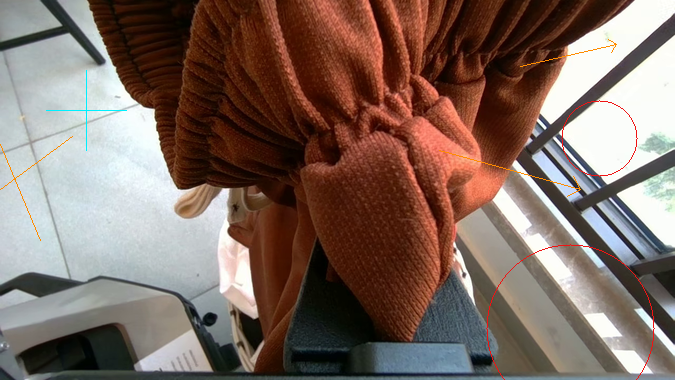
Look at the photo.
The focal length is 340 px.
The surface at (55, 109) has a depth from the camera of 1064mm.
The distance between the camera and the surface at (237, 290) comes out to 499mm.
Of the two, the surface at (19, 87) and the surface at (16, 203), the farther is the surface at (19, 87).
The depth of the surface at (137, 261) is 855mm.
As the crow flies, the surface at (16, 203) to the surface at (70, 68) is 511mm.
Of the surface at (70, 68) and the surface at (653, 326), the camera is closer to the surface at (653, 326).
